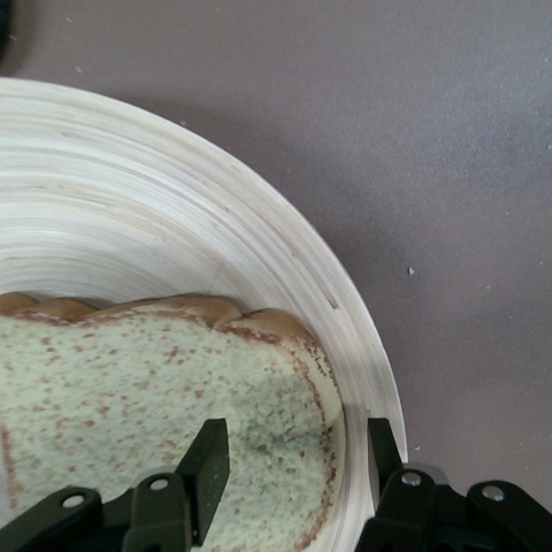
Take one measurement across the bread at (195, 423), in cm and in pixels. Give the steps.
True size: about 13.6 cm
Edge pixels: (0, 421), (342, 425)
Size in pixels = sqrt((342 - 0)^2 + (425 - 421)^2) = 342 px
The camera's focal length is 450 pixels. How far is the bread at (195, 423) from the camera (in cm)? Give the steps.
Depth = focal length * true size / size in pixels = 450 * 13.6 / 342 = 17.9 cm
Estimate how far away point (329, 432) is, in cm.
17.0
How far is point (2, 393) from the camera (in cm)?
17.3
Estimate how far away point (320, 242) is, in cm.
15.9
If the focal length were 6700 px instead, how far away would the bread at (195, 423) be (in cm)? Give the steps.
Depth = focal length * true size / size in pixels = 6700 * 13.6 / 342 = 266.4 cm
